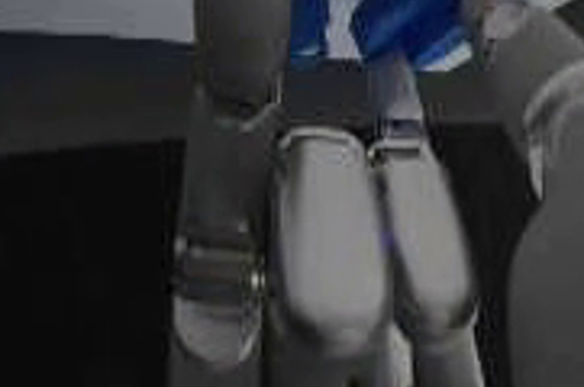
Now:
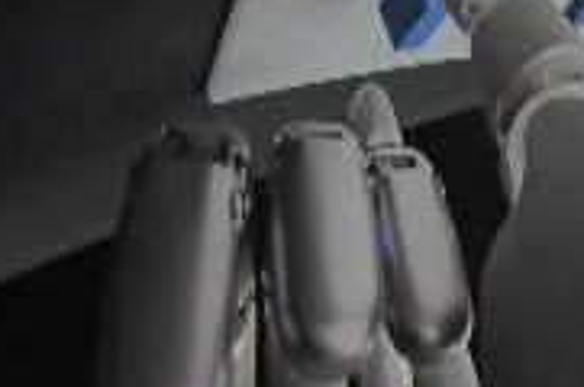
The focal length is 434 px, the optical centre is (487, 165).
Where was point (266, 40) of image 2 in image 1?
out of view
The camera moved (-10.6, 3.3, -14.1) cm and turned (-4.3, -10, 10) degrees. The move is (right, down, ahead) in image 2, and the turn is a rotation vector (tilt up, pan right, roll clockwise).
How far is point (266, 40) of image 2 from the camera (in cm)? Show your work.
Same point in image 1: out of view, so can't triangulate
Depth by eye ≈ 14.0 cm
